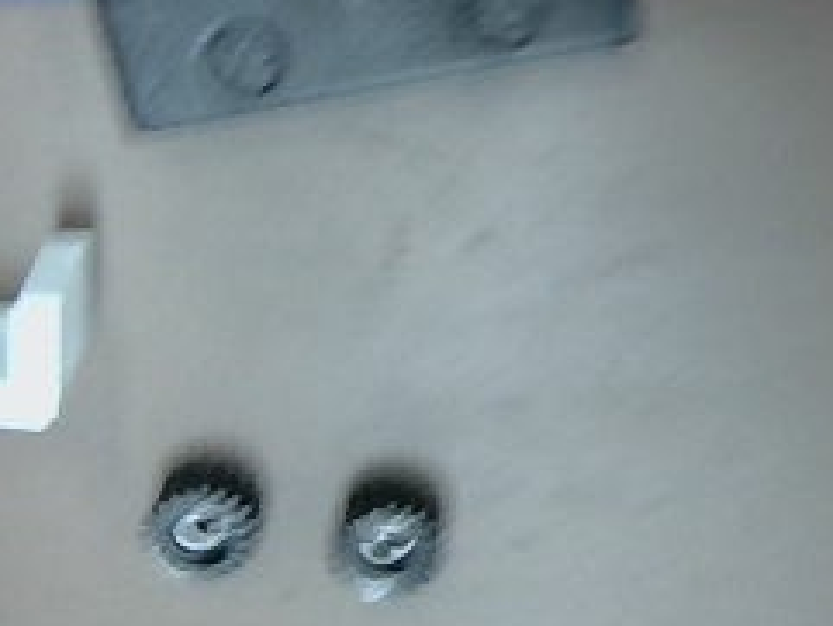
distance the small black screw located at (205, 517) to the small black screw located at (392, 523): 3.8 centimetres
